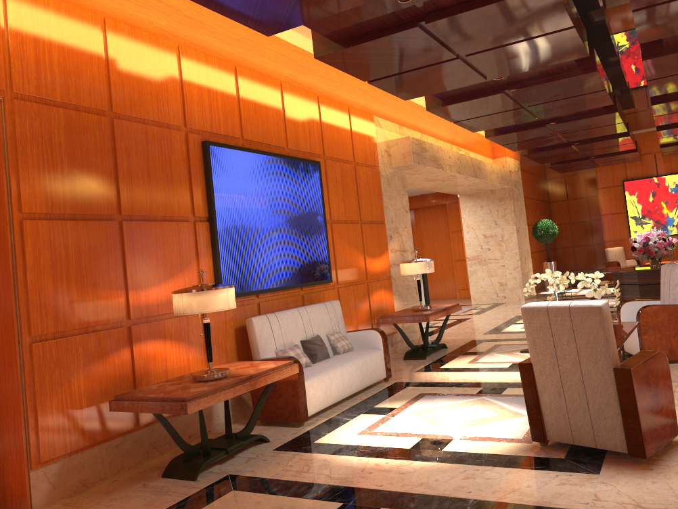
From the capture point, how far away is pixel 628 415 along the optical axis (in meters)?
3.52

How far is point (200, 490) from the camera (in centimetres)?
390

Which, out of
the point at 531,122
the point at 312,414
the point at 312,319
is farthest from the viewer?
the point at 531,122

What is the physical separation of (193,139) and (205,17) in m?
1.29

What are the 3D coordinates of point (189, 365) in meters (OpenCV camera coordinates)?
(-1.25, 0.93, 5.06)

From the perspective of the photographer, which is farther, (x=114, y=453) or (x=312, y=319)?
(x=312, y=319)

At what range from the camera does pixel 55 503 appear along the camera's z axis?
3.95 m

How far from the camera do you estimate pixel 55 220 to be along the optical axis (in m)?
4.09

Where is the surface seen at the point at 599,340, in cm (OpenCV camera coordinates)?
(154, 51, 356)

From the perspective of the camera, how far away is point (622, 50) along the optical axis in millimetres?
9154

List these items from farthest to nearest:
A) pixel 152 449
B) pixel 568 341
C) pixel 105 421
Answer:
pixel 152 449 > pixel 105 421 > pixel 568 341

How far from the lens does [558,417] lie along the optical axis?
387 centimetres

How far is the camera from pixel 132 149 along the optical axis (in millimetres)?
4731

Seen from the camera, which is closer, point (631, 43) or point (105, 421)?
point (105, 421)

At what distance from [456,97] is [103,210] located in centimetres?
506

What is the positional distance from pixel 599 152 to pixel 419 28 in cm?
1037

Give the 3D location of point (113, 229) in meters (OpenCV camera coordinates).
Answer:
(-1.69, -0.19, 4.50)

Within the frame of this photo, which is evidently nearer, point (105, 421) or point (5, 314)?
point (5, 314)

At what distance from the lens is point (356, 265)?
7800 mm

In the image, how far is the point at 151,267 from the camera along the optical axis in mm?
4791

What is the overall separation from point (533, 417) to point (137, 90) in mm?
3875

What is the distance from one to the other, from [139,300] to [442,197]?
12.9 meters

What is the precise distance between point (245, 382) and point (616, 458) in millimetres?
2444
